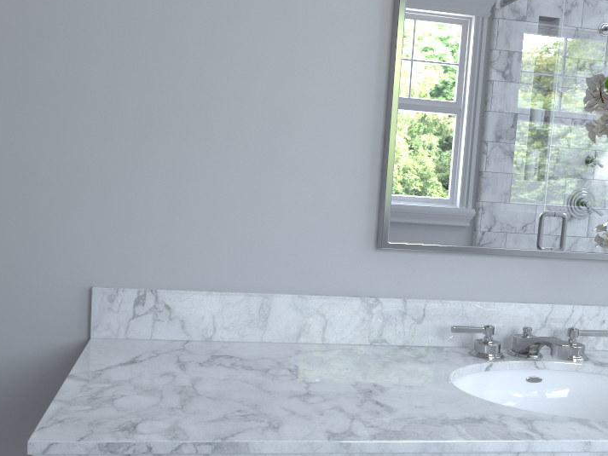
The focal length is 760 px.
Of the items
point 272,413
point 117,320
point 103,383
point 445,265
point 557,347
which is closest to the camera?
point 272,413

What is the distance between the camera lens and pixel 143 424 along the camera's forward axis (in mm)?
1099

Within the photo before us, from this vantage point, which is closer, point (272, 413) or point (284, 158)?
point (272, 413)

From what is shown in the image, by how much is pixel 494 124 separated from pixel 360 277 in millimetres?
459

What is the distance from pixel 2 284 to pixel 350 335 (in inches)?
29.5

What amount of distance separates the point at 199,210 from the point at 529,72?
80 centimetres

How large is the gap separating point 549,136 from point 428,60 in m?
0.33

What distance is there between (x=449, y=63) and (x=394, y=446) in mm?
923

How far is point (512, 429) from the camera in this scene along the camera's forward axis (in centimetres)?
116

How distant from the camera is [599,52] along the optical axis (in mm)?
1723

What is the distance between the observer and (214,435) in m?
1.06

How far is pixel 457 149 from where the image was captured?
169cm

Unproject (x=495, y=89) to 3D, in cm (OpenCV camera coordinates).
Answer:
(43, -31, 169)

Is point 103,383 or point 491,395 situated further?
point 491,395

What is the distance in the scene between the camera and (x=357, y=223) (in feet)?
5.58

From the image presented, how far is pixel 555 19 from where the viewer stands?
67.0 inches

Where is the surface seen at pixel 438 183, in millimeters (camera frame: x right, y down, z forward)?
(303, -100, 1694)

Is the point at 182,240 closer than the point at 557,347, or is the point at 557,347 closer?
the point at 557,347

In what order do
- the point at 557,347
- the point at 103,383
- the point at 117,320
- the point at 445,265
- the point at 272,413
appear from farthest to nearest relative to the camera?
the point at 445,265 → the point at 117,320 → the point at 557,347 → the point at 103,383 → the point at 272,413

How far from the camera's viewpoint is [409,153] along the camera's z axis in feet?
5.51

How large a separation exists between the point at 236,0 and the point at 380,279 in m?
0.68

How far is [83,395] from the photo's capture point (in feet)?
4.00

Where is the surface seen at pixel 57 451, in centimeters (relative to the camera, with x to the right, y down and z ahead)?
(-33, 30, 102)
